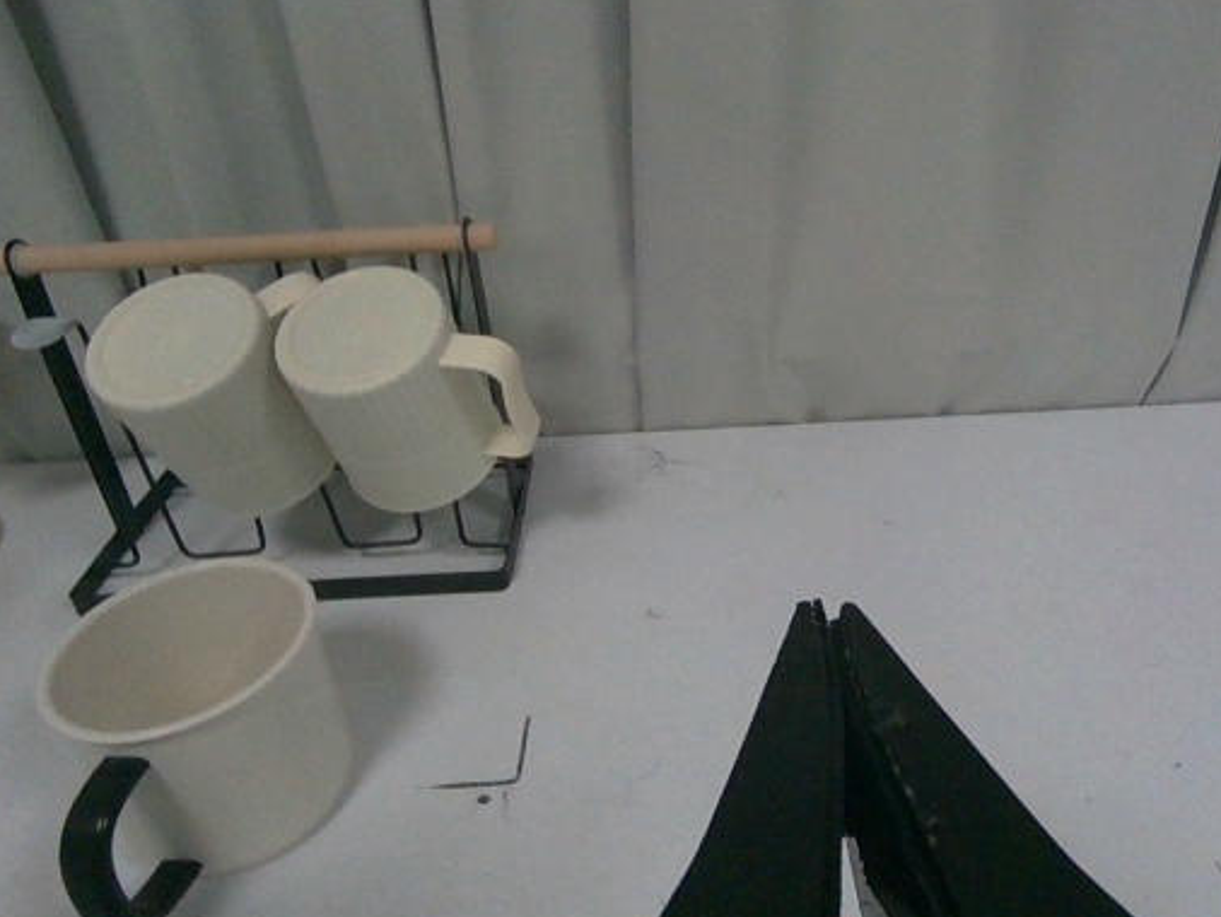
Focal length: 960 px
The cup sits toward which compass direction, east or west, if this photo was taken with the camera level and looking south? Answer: east
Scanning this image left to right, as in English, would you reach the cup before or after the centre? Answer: before
